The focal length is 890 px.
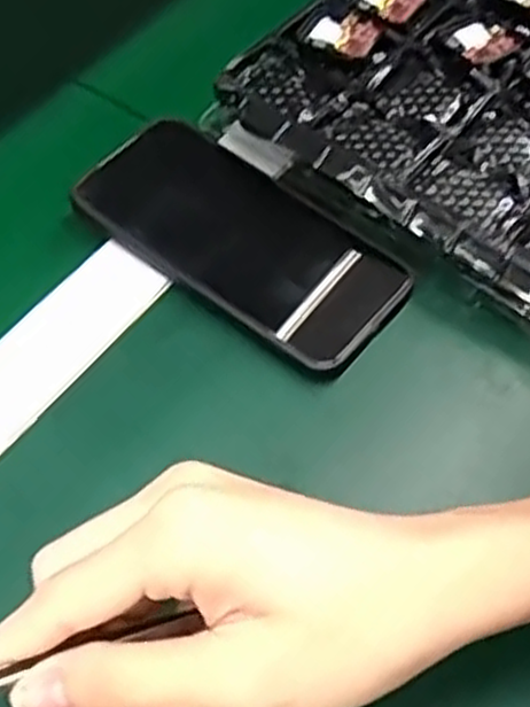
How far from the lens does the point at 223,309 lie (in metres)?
0.414

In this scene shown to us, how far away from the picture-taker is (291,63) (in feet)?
1.624

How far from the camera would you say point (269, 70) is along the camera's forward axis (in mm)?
493

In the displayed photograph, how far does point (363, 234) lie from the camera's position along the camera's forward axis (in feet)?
1.454

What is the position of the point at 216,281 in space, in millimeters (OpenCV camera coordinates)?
(-22, -32, 419)

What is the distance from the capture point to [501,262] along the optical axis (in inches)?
15.93

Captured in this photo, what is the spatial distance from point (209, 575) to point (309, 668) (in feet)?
0.131

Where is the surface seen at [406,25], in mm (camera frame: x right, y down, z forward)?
(81, -182, 517)

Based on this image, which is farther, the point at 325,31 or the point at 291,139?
the point at 325,31

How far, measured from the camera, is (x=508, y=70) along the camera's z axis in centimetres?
48.6

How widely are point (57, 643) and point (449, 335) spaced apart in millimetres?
246

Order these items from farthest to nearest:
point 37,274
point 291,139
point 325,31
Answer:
1. point 37,274
2. point 325,31
3. point 291,139

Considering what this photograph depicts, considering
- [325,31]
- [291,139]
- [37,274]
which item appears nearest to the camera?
[291,139]

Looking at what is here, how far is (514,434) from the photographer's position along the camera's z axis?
39.6cm

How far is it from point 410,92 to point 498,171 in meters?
0.068

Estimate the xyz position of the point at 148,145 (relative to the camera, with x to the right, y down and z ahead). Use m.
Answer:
(-0.058, -0.104, 0.465)

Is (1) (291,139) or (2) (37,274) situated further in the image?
(2) (37,274)

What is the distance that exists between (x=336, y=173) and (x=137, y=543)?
0.240 m

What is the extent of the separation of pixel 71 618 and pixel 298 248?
230mm

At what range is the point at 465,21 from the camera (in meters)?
0.517

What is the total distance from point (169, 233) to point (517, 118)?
19.7 cm

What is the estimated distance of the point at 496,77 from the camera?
1.597ft
